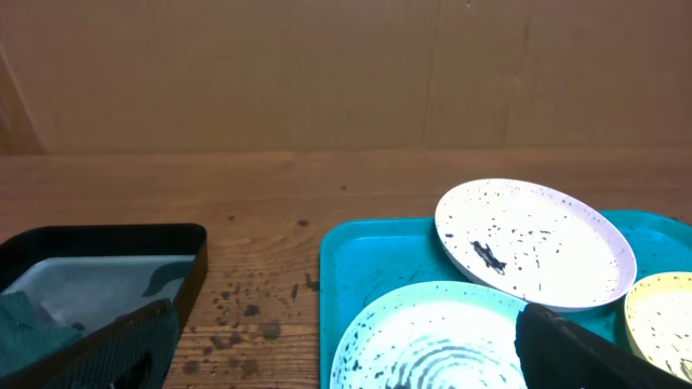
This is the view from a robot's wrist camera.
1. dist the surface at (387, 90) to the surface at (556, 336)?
About 54.2 centimeters apart.
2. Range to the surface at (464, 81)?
Estimated at 57.6 centimeters.
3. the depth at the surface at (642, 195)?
Close to 48.3 centimeters.
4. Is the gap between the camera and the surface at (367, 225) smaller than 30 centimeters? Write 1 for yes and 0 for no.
0
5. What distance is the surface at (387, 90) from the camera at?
The surface at (387, 90) sits about 57.9 centimeters away.
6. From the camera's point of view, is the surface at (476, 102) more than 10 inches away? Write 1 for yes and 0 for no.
1
